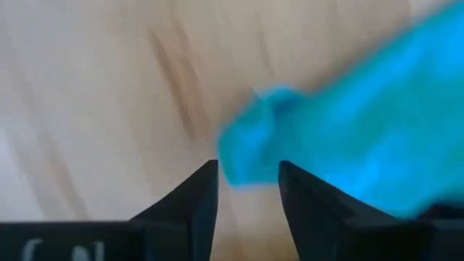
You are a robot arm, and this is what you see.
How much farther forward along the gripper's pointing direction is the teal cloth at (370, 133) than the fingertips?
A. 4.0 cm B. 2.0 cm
A.
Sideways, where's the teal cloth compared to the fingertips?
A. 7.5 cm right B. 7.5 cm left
A.
